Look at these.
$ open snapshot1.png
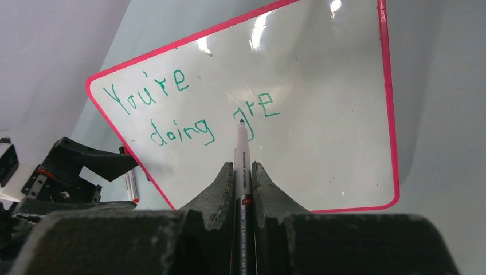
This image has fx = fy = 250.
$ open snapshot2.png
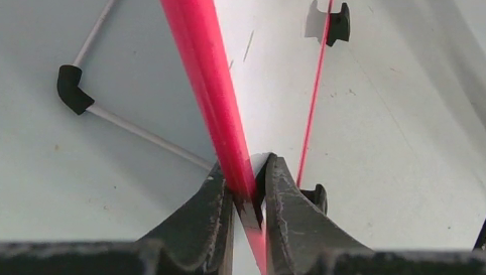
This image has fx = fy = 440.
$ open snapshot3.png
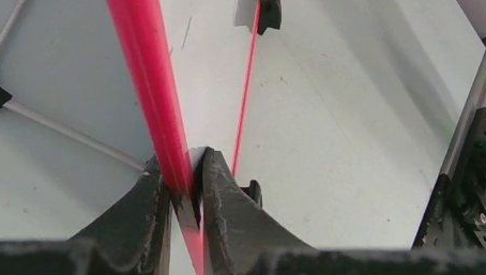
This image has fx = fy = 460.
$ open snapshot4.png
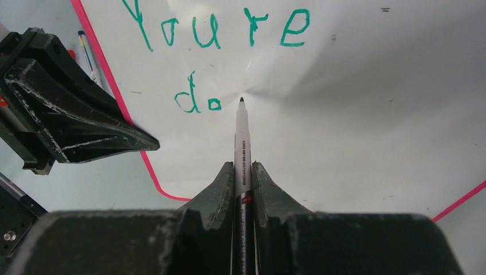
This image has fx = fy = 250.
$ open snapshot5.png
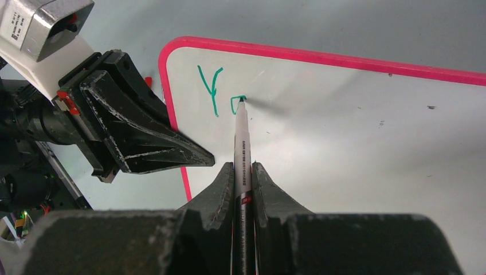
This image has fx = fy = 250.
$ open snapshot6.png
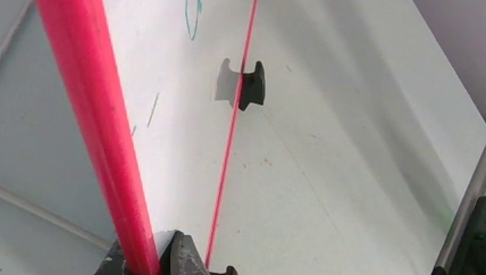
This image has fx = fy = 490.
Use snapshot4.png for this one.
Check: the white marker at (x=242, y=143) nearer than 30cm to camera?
yep
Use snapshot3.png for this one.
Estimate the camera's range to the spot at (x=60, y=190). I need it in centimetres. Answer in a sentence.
The camera is 21.8cm from the spot at (x=60, y=190).
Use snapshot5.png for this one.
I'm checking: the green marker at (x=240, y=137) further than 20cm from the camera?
nope
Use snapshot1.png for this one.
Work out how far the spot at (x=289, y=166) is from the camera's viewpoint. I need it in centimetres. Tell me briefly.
Looks like 32.1cm.
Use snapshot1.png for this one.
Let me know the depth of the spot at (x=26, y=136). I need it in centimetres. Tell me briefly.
63.9cm or so.
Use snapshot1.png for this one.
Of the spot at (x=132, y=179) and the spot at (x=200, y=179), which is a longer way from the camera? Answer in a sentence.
That would be the spot at (x=132, y=179).
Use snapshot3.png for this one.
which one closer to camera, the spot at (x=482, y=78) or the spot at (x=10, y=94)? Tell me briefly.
The spot at (x=10, y=94).
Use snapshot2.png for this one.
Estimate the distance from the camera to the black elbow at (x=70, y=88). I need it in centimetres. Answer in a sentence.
It's about 22.2cm away.
